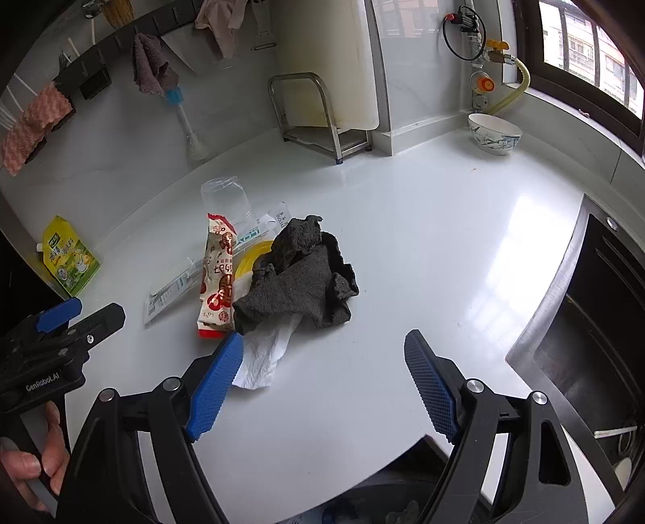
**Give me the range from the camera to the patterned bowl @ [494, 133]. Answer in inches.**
Approx. 12.3in

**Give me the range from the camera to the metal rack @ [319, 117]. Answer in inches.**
Approx. 14.5in

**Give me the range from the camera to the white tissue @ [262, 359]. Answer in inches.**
Approx. 7.7in

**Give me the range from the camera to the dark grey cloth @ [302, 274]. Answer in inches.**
Approx. 8.0in

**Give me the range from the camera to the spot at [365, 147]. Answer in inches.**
Approx. 16.4in

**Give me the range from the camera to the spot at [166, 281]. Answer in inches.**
Approx. 10.7in

